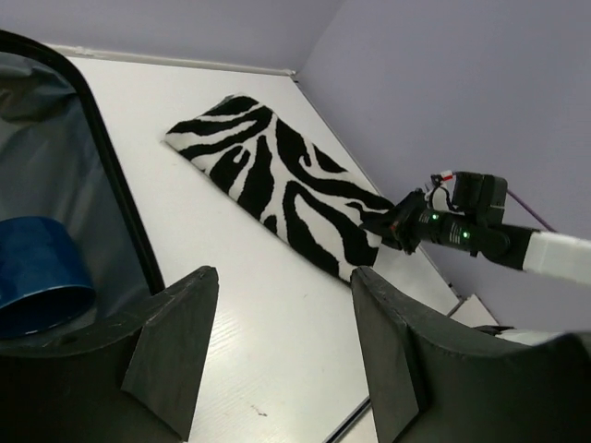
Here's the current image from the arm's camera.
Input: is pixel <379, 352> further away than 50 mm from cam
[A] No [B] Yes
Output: [B] Yes
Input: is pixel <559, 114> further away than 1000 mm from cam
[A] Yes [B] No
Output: [B] No
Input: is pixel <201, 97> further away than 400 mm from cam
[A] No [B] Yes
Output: [B] Yes
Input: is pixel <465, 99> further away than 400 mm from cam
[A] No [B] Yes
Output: [B] Yes
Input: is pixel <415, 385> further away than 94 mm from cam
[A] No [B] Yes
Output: [A] No
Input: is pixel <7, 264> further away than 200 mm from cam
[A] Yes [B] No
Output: [A] Yes
